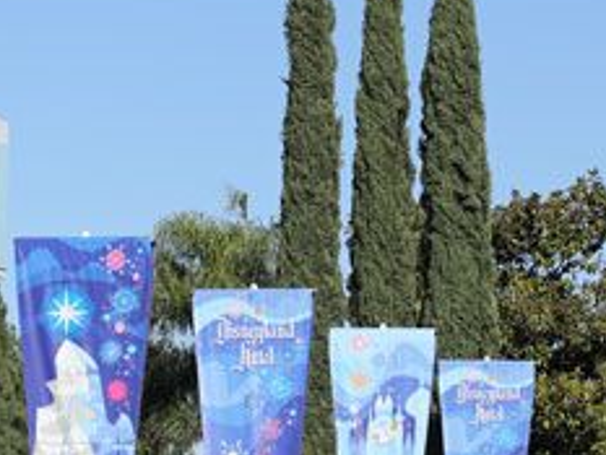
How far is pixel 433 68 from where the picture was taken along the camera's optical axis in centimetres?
4900

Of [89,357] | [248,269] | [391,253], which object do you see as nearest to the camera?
[89,357]

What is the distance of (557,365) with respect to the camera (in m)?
52.0

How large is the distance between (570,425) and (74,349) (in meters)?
25.0

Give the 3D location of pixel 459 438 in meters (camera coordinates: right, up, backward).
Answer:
(2.62, -3.53, -35.76)

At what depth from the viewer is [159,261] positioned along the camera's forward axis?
201 ft

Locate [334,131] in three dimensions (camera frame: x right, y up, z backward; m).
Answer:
(0.71, 2.19, -48.89)

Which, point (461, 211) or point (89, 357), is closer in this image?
point (89, 357)

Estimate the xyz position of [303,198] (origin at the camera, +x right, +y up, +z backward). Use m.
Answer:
(0.00, 0.64, -48.36)

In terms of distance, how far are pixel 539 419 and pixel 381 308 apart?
536 centimetres

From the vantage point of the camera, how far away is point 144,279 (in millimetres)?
26923

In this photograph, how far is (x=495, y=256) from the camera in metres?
53.6

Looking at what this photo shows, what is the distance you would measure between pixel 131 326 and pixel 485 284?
22.2 meters

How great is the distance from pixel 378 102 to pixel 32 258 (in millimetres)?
23335

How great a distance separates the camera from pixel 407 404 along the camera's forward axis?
3318 cm

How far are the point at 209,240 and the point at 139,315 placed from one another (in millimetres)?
33806

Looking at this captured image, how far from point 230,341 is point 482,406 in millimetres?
6932

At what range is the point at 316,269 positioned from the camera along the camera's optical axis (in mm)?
48287

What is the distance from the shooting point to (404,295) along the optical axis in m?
47.9

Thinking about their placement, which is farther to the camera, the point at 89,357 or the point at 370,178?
the point at 370,178

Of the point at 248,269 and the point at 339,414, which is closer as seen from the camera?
the point at 339,414

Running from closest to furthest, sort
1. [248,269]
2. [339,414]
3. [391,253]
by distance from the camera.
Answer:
[339,414], [391,253], [248,269]

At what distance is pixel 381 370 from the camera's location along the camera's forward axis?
109 feet
